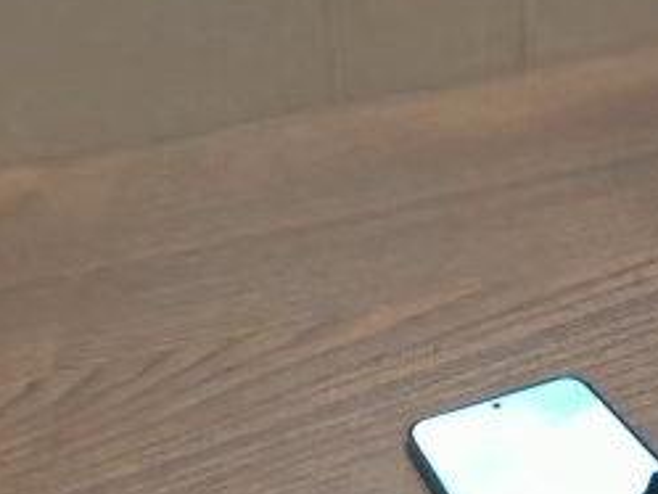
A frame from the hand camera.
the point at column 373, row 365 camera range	15.0 in
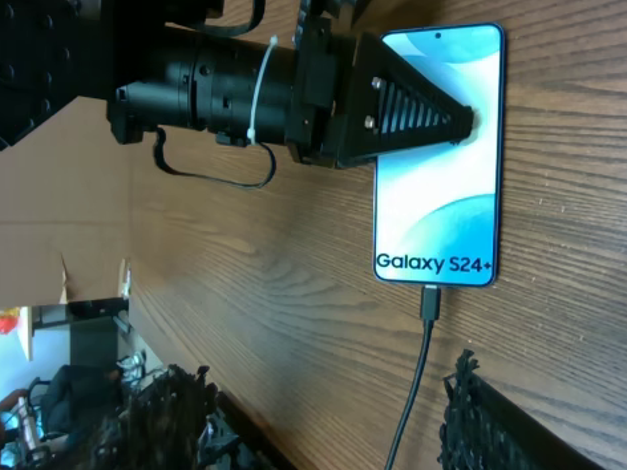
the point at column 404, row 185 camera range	11.2 in
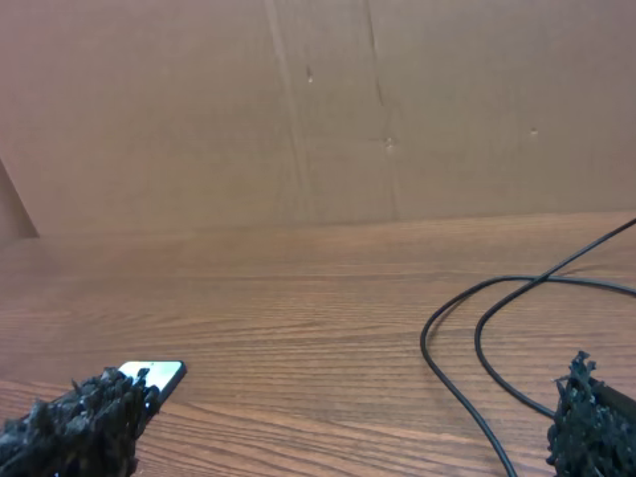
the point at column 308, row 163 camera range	26.4 in
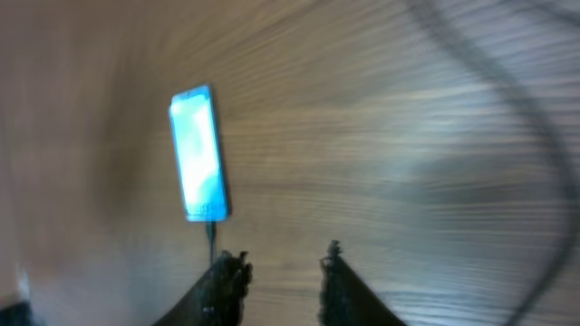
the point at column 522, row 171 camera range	8.1 in
